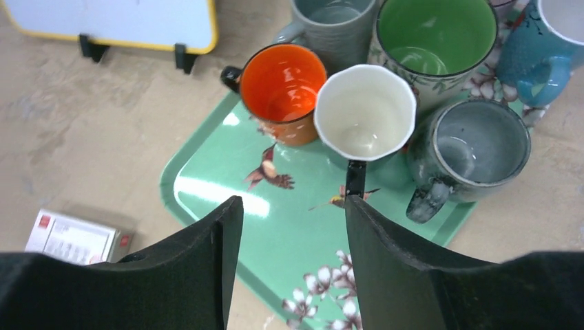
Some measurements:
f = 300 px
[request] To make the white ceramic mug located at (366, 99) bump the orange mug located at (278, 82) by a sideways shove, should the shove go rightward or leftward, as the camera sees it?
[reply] leftward
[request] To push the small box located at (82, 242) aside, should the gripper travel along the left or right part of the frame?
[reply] left
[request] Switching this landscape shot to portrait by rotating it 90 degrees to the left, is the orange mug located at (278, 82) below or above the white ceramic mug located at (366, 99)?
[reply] below
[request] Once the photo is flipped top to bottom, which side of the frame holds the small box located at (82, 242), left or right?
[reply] left
